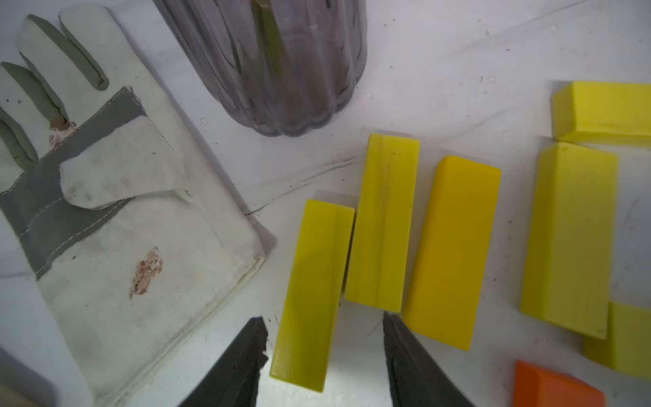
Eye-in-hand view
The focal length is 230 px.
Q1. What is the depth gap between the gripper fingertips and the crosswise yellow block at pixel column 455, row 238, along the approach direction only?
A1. Roughly 4.0 centimeters.

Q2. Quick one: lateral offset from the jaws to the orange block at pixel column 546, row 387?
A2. Close to 10.3 centimeters to the right.

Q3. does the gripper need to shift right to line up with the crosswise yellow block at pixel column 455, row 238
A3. Yes

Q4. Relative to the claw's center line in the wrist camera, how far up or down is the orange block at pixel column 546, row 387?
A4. It's 3.1 centimeters down.

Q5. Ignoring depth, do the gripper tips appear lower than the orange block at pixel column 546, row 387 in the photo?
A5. No.

